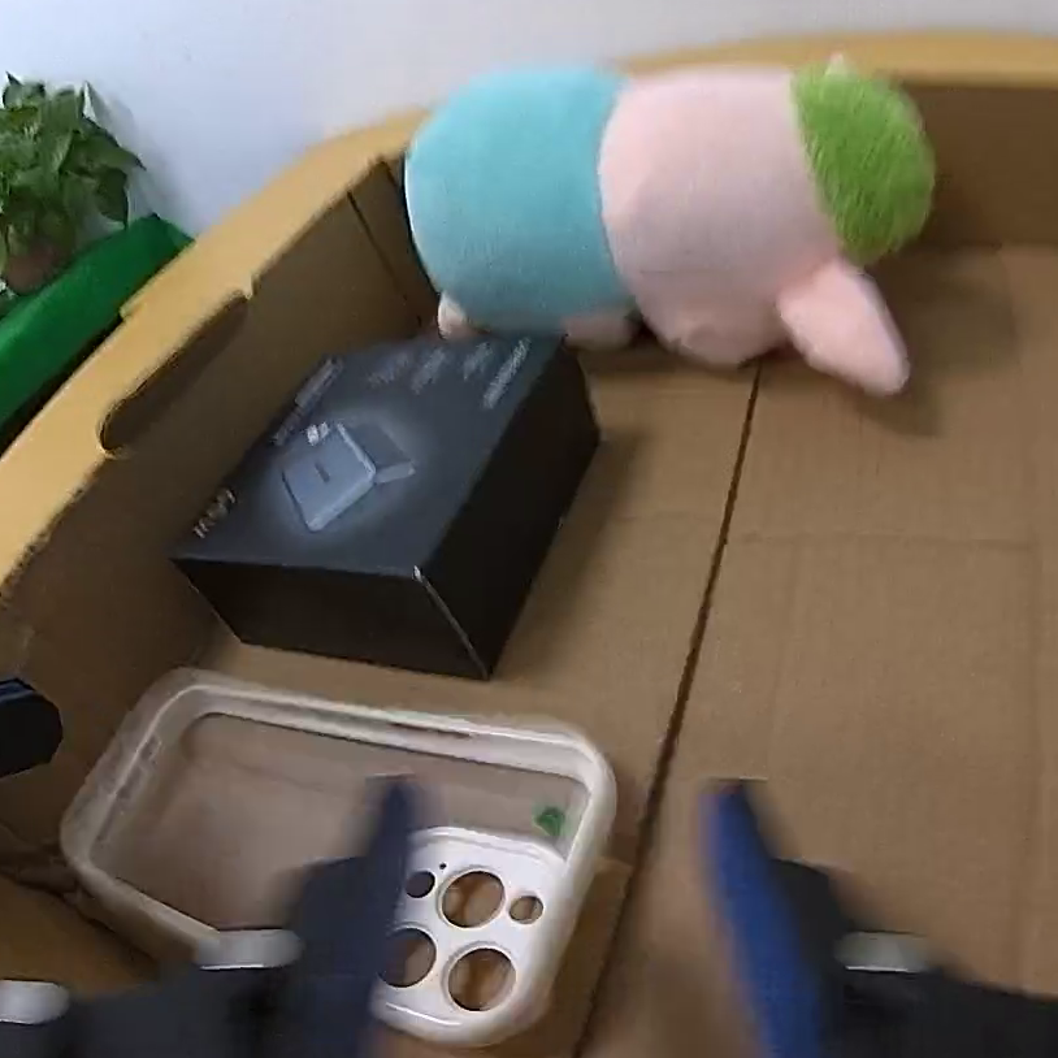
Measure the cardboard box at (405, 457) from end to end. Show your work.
Real size ≈ 10.2 cm
Opposite edges: (316, 652), (458, 344)
Apparent size = √((458 − 316)² + (652 − 344)²) = 339 px
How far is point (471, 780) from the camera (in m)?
0.188
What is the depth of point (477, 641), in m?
0.199
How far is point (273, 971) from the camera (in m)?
0.074
